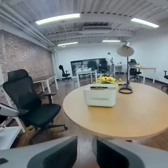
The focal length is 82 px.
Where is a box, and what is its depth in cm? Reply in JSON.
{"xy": [100, 94], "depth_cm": 49.9}
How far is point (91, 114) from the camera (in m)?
0.487
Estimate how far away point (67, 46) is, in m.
5.245
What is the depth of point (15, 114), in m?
0.237
